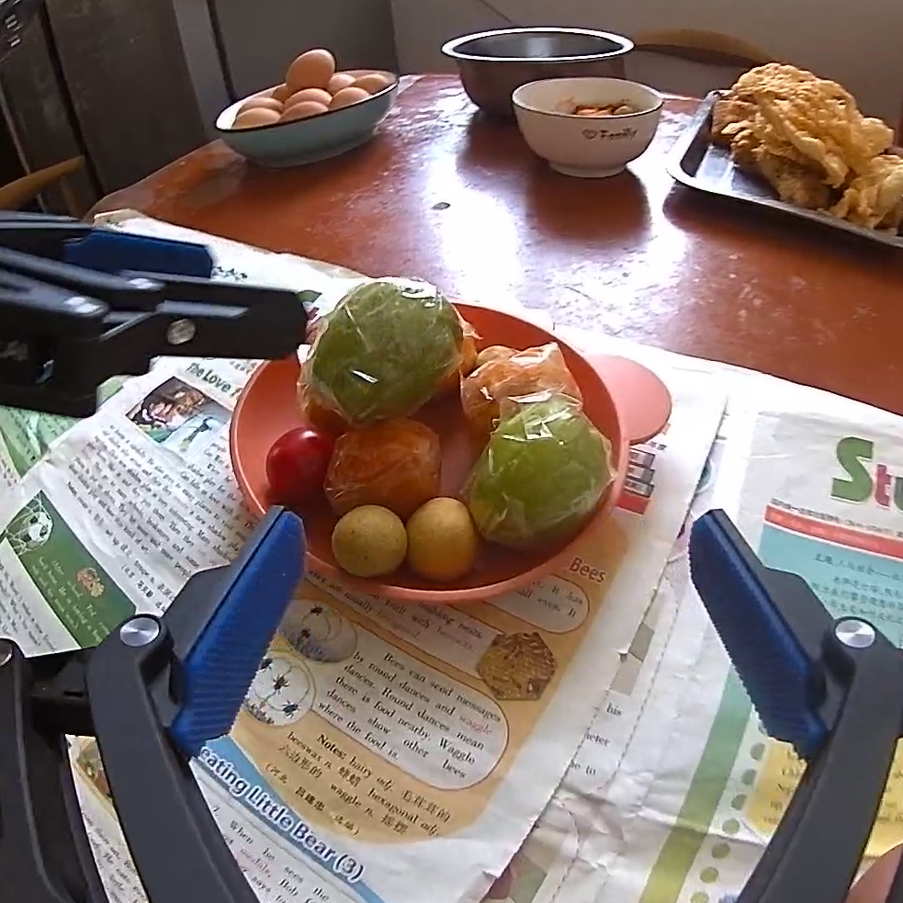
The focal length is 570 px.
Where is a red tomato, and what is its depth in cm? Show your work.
Pixel: (300, 454)
Endpoints: (299, 428), (299, 502)
Size in the image = 502 − 428 = 74 px
True size ≈ 2.7 cm
Distance = focal length × true size / size in the image = 570 × 2.7 / 74 = 20.8 cm
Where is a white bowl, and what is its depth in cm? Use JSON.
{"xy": [586, 147], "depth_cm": 37.0}
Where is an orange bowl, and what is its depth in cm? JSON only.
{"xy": [265, 412], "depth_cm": 22.2}
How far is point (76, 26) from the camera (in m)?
0.727
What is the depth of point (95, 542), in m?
0.195
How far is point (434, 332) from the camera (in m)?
0.181
